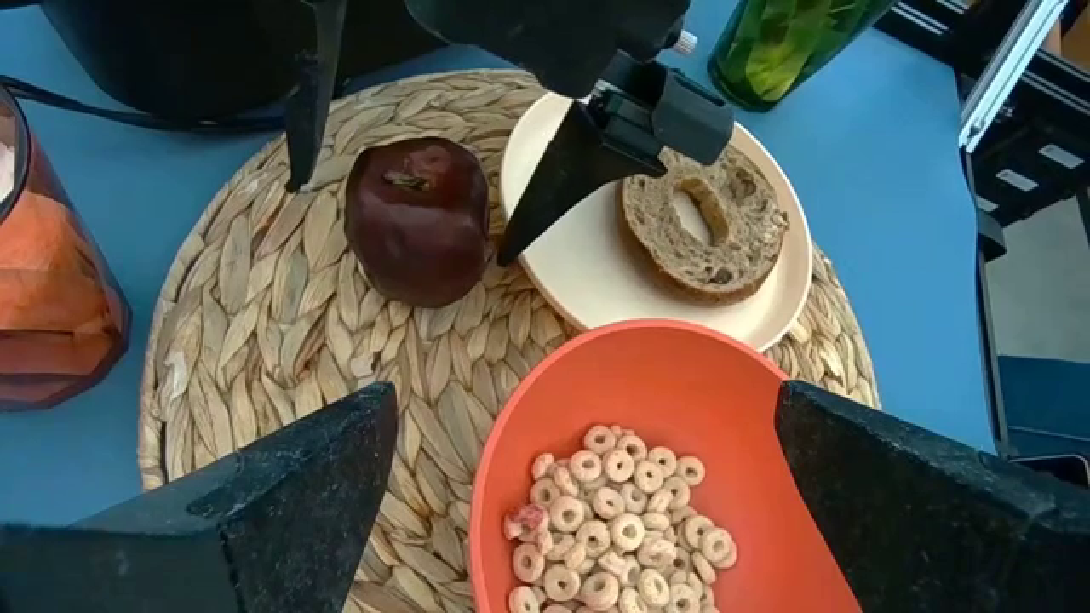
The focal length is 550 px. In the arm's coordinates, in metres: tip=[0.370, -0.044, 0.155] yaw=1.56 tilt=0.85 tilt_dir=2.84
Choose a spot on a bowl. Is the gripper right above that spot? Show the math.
Bowl: at (653, 375)
Going straight down, the gripper lands at: (496, 481)
Error right in the image ≈ 0.065 m
Error up in the image ≈ 0.047 m
Image right, in the arm's axes = (cos(yaw), sin(yaw)) = (cos(1.56), sin(1.56)) = (0.011, 1.000)
Image up, in the arm's axes = (-sin(yaw), cos(yaw)) = (-1.000, 0.011)
Move = error right * image right + error up * image up = 0.065 * (0.011, 1.000) + 0.047 * (-1.000, 0.011) = (-0.046, 0.066) m
New position = tip + move = (0.370, -0.044) + (-0.046, 0.066) = (0.324, 0.022) m
Distance to move = sqrt((-0.046)^2 + 0.066^2) = 0.080 m
Lined up (within 0.02 m)? 0.080 >= 0.02, so no
